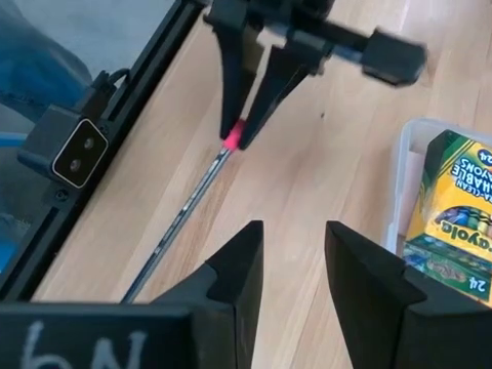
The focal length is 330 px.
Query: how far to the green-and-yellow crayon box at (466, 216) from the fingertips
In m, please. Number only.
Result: 0.194
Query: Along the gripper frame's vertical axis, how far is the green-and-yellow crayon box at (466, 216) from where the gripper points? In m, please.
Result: down 0.052
